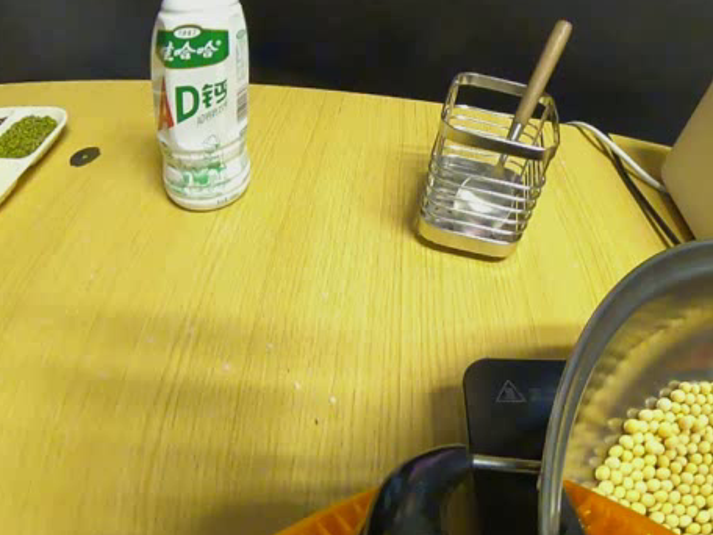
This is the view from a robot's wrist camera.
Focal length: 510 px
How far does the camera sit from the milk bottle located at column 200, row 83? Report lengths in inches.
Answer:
11.1in.
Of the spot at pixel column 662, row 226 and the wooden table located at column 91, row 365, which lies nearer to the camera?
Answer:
The wooden table located at column 91, row 365.
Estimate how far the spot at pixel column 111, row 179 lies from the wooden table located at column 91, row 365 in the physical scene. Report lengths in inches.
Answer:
7.6in.
